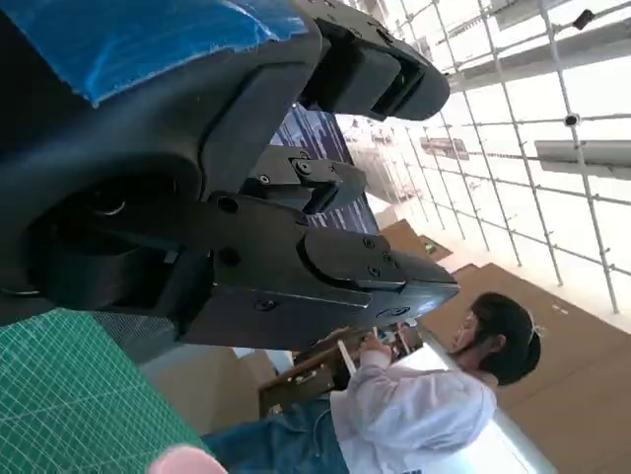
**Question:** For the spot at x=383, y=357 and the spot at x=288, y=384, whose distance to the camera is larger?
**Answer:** The spot at x=288, y=384, by depth.

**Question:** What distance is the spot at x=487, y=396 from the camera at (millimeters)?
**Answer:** Somewhere near 860 mm.

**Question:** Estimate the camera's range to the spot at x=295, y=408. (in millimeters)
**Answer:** The camera is 1073 mm from the spot at x=295, y=408.

